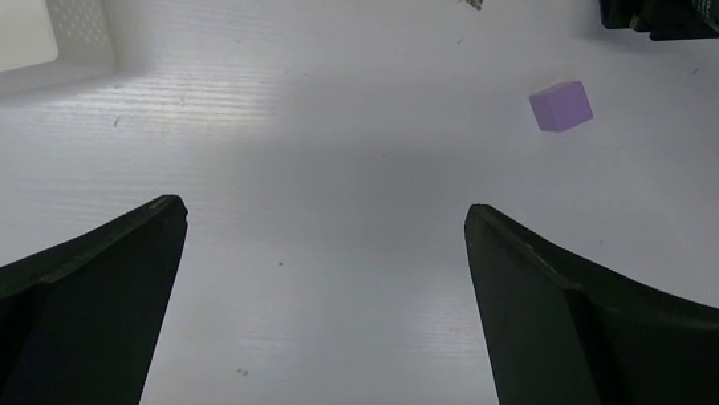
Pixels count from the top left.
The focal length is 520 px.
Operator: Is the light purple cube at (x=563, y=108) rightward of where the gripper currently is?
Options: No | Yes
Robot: Yes
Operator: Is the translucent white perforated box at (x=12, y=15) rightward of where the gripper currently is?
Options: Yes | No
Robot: No
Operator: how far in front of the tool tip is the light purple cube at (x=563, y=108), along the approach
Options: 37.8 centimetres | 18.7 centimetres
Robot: 18.7 centimetres
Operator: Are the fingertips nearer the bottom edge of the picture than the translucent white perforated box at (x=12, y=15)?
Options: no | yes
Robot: yes
